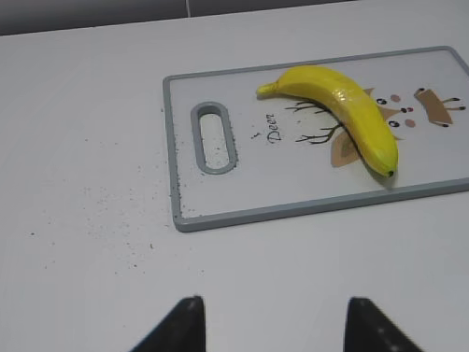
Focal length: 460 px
How far would my fingertips travel in a straight line to get to the board @ (276, 158)?
348 millimetres.
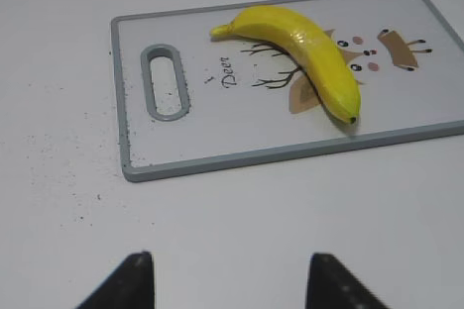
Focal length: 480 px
How far would my fingertips travel in a straight line to get to the printed deer drawing @ (303, 98)?
358 millimetres.
